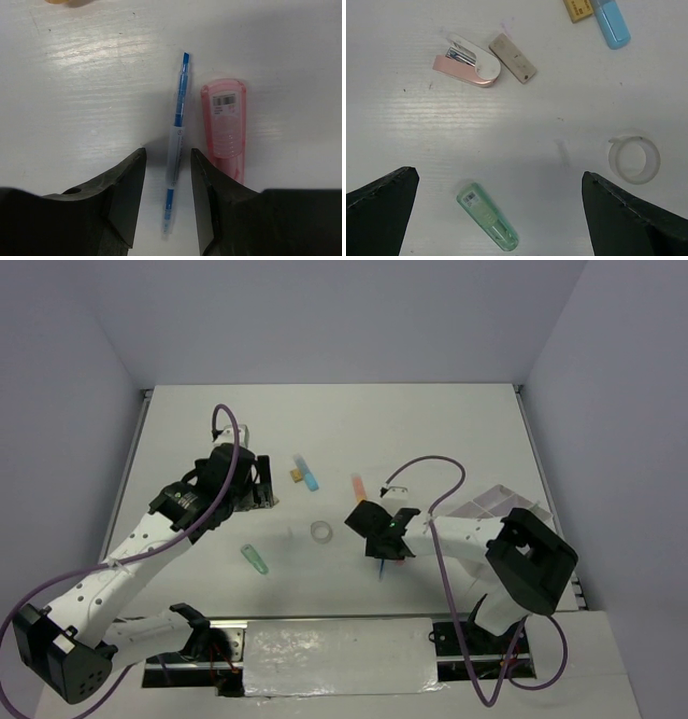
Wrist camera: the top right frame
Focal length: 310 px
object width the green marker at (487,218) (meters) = 0.027
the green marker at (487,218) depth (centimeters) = 32.3
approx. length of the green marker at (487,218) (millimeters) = 85
